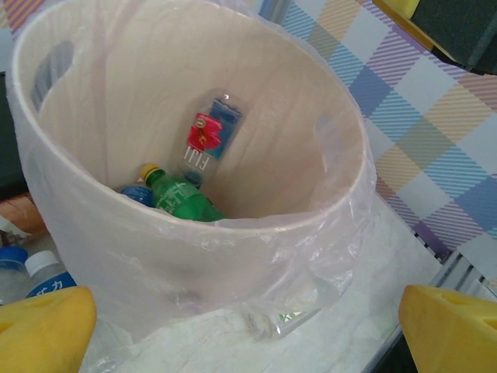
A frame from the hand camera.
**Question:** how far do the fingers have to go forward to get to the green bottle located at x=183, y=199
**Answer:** That'd be 27.4 cm.

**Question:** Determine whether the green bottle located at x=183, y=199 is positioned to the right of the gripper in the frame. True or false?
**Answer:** False

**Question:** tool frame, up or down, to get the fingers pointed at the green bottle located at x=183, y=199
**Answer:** Move down.

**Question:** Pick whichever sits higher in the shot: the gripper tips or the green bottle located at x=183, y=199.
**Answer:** In the shot, the green bottle located at x=183, y=199 appears higher than the gripper tips.

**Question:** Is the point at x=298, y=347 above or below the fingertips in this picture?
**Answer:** In the picture, the point at x=298, y=347 is below the fingertips.

